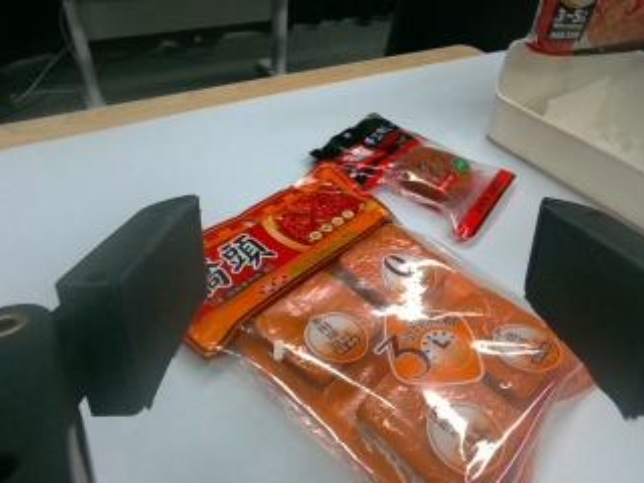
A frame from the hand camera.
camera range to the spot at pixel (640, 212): 33.4 centimeters
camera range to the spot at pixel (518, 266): 31.7 centimeters
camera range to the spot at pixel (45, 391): 5.4 centimeters
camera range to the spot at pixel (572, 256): 8.6 centimeters
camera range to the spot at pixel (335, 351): 23.1 centimeters
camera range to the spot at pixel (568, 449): 22.4 centimeters
